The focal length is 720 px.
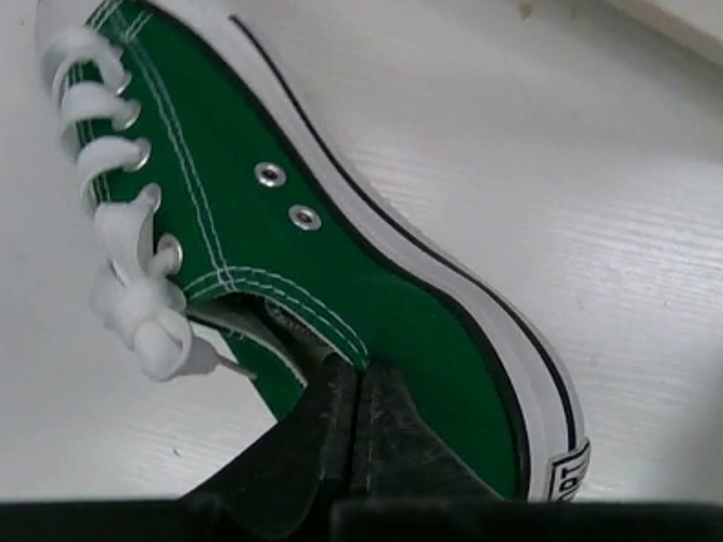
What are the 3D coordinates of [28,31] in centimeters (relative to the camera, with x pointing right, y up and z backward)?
(-14.8, 10.6, -32.5)

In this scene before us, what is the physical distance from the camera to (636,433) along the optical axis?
312 millimetres

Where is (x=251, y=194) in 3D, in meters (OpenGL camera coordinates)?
(-0.031, 0.021, -0.202)

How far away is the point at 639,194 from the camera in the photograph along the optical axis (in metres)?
0.314

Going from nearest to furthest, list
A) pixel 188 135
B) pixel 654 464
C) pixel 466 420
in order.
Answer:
pixel 466 420 < pixel 188 135 < pixel 654 464

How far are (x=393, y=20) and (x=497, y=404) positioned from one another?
218 mm

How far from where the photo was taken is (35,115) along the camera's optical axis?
32.4 centimetres

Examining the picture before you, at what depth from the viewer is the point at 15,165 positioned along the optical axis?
1.065ft

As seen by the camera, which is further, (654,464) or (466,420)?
(654,464)

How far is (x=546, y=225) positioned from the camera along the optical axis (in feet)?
1.034

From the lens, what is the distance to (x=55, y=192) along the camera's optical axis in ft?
1.061

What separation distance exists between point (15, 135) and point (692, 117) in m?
0.302

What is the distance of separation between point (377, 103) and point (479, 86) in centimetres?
4.6

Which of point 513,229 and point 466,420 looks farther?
point 513,229

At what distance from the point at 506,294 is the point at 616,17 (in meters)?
0.133

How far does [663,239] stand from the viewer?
31.3 cm

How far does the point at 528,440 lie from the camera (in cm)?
14.9

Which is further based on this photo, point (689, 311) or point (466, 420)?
point (689, 311)

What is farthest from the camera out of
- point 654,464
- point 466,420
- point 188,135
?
point 654,464

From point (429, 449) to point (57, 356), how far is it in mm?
272

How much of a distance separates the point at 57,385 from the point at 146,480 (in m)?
0.058

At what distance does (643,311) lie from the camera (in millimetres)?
313

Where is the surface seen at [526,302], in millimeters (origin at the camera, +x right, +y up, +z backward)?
(74, -14, -315)
